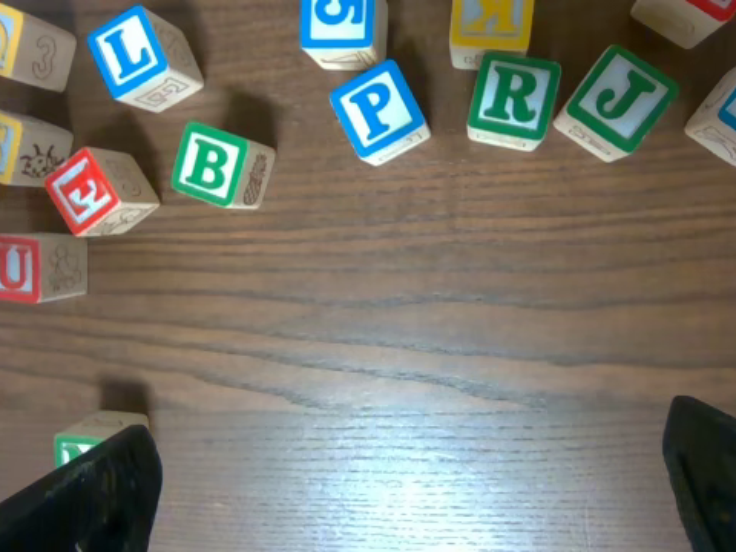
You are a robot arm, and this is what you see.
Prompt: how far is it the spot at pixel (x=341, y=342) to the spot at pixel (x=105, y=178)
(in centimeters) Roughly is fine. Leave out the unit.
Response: 13

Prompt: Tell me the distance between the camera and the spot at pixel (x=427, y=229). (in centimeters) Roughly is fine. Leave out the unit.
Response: 23

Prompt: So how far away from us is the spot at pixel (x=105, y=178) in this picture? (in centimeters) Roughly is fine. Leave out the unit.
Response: 22

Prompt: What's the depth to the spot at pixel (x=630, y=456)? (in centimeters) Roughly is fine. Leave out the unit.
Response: 22

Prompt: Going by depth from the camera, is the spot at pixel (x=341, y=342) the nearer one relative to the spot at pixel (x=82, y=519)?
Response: No.

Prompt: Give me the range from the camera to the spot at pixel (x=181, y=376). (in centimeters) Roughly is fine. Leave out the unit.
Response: 26

